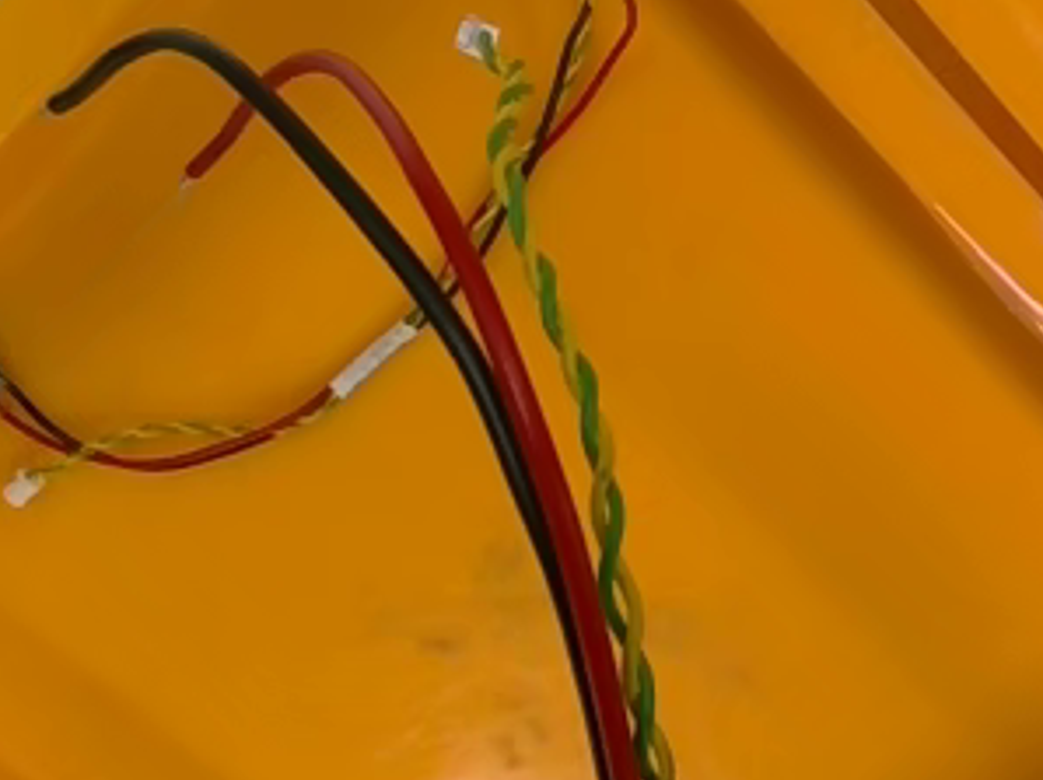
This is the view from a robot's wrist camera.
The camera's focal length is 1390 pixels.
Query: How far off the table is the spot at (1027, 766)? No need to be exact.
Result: Its height is 0 centimetres.
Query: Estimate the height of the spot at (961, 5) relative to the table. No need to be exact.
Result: It's 7 centimetres up.
